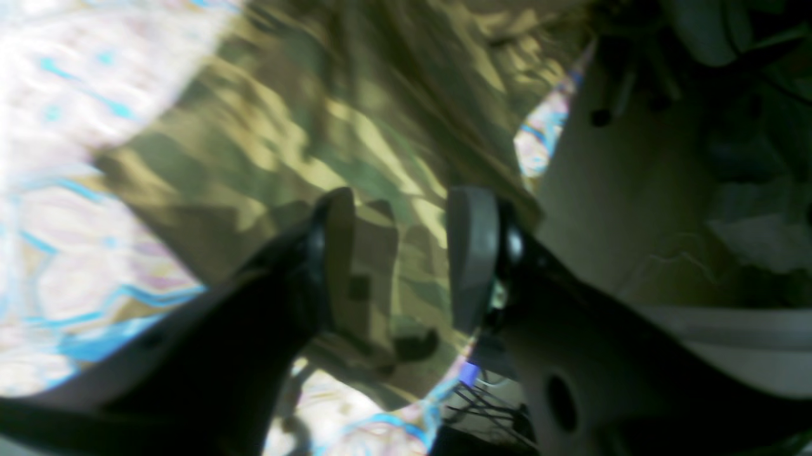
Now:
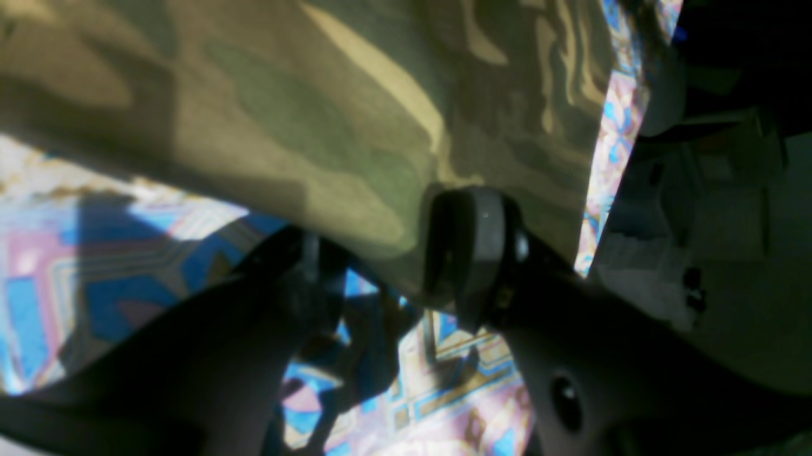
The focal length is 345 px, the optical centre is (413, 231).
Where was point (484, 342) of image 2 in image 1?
hidden
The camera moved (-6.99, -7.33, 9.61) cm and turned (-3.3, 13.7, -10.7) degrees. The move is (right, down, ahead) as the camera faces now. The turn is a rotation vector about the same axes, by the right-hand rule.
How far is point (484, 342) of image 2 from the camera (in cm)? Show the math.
In image 1: hidden, so can't triangulate
Estimated depth ≈ 16.0 cm
